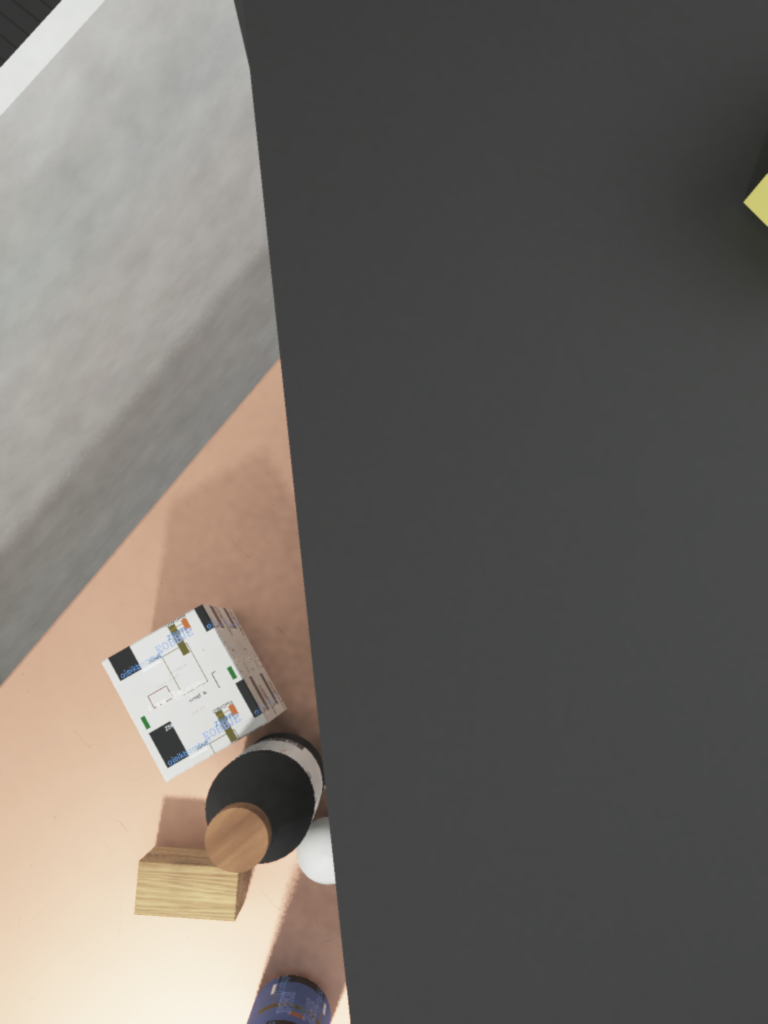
[request] Pick the farther one: the bottle at (x=263, y=802) or point (x=423, y=32).
[reply] The bottle at (x=263, y=802)
[request] What's the distance to point (x=393, y=82) from the camera position? Round it.
[reply] About 20 cm
[request] How much distance separates the camera from the block at (x=187, y=886)? Round it.
[reply] About 68 cm
[request] Next, the distance between point (x=301, y=634) and the block at (x=187, y=886). Round it.
[reply] About 18 cm
[request] Along the viewing direction, how far away is point (x=326, y=824)? Round it.
[reply] About 70 cm
[request] Tell me the distance between the camera and the box at (x=194, y=688). Round it.
[reply] About 62 cm
[request] How far does point (x=235, y=911) lie from the point of view of this shot? Round it.
[reply] About 68 cm
